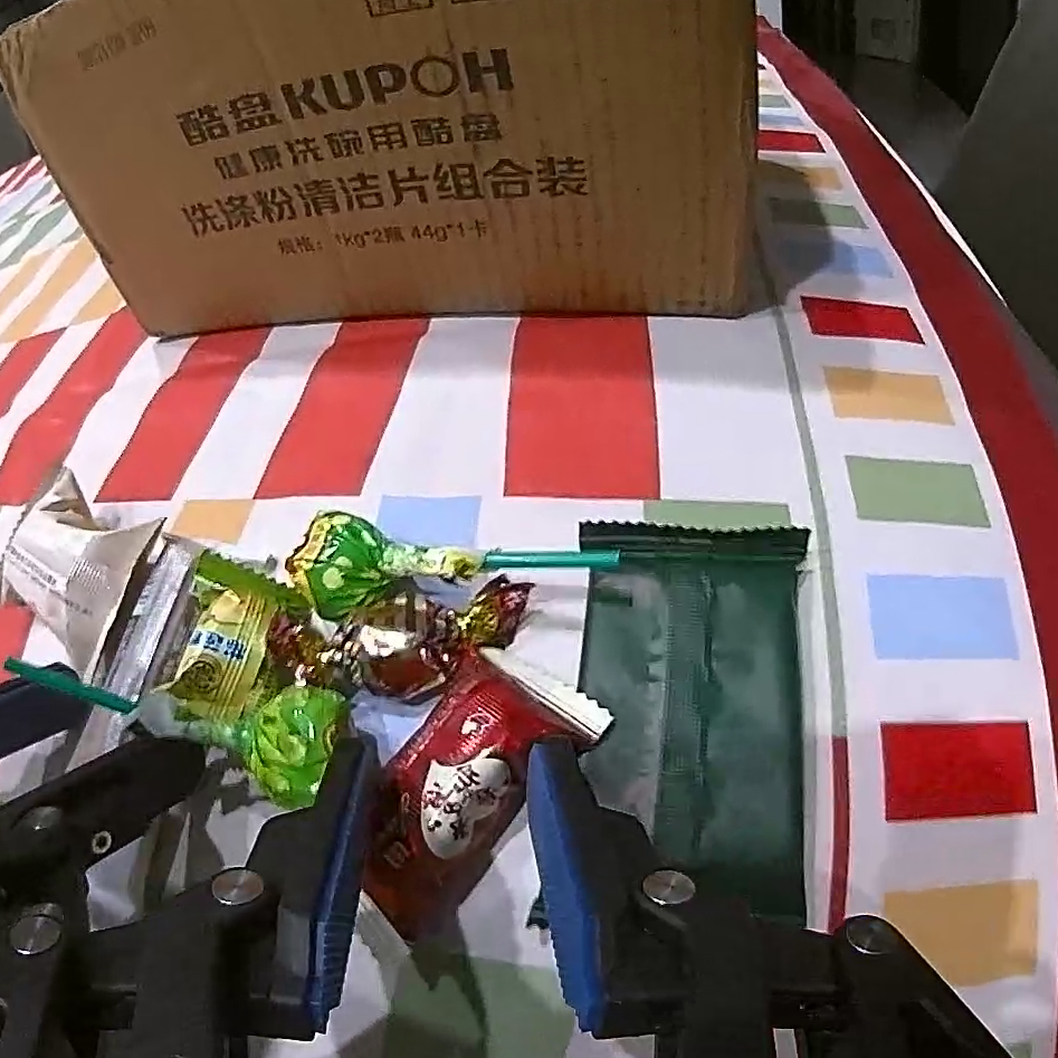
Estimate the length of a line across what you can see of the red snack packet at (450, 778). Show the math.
True size: about 2.5 cm
Edges: (407, 742), (506, 825)
Apparent size = sqrt((506 - 407)^2 + (825 - 742)^2) = 129 px
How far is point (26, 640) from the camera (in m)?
0.189
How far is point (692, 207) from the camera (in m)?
0.163
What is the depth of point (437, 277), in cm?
20.8
